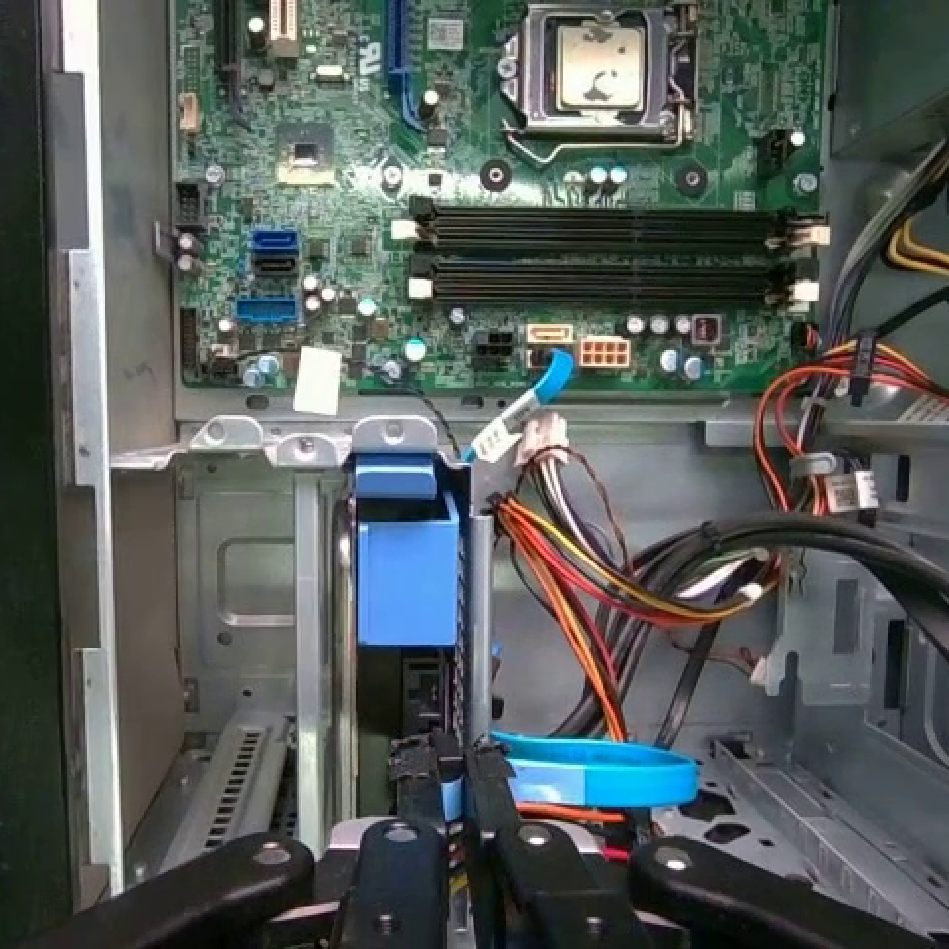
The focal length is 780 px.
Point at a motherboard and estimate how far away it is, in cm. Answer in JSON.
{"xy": [443, 192], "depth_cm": 29.4}
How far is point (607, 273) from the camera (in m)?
0.29
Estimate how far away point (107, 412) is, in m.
0.15
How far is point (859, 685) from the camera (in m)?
0.27
